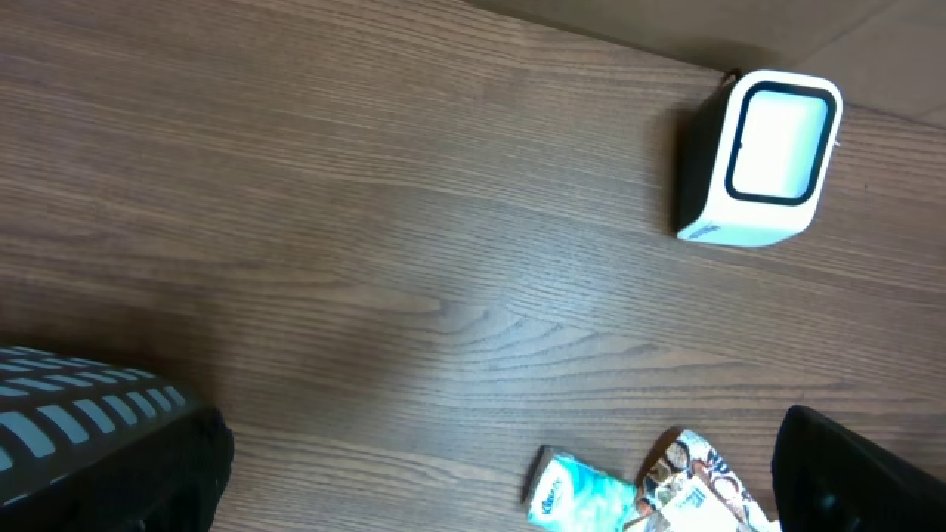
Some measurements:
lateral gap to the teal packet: 8 centimetres right
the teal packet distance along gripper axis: 18 centimetres
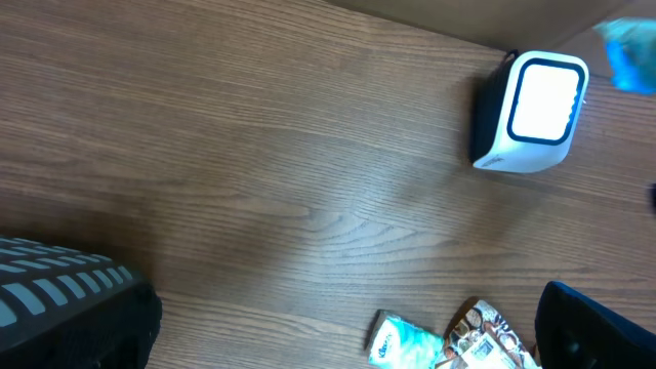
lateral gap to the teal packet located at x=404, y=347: 8 centimetres right
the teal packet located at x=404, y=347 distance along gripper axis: 18 centimetres
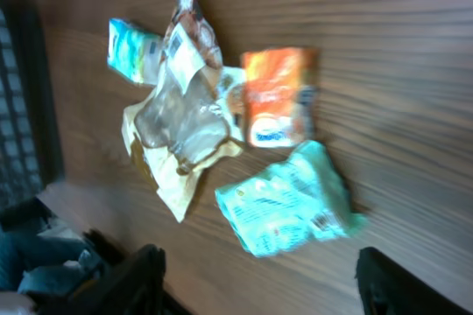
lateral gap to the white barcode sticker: 7 centimetres left
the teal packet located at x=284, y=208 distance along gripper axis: 13 centimetres
